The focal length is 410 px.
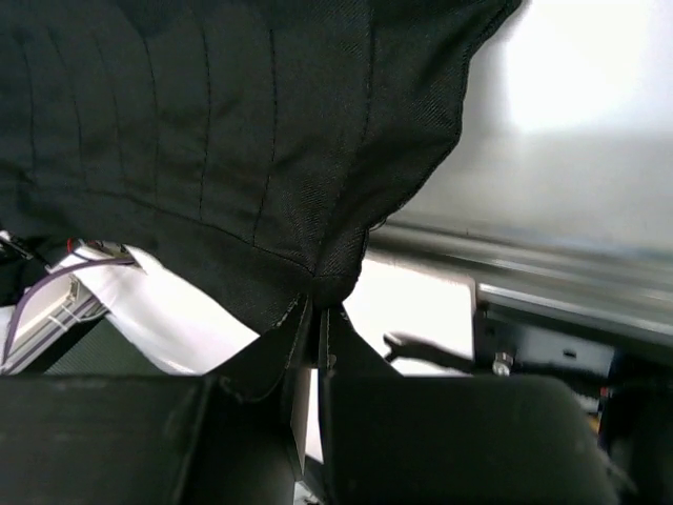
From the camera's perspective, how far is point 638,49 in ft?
0.389

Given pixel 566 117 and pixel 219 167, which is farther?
pixel 219 167

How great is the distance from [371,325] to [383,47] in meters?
0.208

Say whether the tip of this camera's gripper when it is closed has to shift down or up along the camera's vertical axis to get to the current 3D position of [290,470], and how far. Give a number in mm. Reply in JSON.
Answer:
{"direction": "down", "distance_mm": 28}

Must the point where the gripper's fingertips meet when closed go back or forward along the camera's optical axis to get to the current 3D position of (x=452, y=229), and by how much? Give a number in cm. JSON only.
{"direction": "forward", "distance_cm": 5.8}

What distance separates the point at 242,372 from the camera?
78 millimetres

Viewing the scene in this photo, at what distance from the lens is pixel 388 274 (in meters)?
0.259

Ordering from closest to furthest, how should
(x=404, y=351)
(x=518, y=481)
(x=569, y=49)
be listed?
1. (x=518, y=481)
2. (x=569, y=49)
3. (x=404, y=351)

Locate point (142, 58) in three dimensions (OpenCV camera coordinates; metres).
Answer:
(-0.116, -0.120, 0.244)

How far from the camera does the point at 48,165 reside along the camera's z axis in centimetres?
37.3

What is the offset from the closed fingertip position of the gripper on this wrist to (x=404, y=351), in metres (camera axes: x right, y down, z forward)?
(0.059, 0.055, 0.170)

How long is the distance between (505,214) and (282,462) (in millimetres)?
151

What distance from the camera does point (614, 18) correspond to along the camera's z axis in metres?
0.117

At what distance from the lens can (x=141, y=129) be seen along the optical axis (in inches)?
11.27

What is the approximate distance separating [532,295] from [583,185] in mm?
76

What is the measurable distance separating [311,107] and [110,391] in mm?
183

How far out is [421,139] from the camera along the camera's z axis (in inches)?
6.80

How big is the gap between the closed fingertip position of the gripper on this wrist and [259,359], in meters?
0.063

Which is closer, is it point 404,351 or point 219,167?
point 219,167

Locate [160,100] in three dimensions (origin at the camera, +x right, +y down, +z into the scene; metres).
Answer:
(-0.111, -0.100, 0.258)

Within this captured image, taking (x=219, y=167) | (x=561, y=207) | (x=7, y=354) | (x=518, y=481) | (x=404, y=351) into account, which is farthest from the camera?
(x=7, y=354)

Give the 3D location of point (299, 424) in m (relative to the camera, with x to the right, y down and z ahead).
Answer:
(-0.009, 0.042, 0.103)

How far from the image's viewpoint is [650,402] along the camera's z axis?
165 mm

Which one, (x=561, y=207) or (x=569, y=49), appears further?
(x=561, y=207)

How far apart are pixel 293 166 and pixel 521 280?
0.134 m

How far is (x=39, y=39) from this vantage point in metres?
0.287
